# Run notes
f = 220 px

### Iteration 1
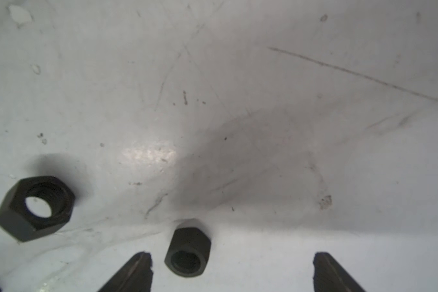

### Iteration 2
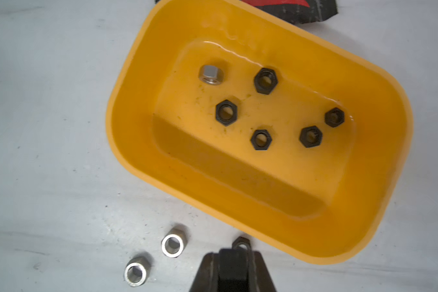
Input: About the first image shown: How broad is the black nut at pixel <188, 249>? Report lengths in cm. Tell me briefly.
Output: Approximately 2.0 cm.
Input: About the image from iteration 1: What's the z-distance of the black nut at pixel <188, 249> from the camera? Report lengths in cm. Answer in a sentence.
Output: It's roughly 10.4 cm from the lens.
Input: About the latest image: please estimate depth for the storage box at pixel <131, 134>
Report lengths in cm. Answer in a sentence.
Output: I'd estimate 21.0 cm.
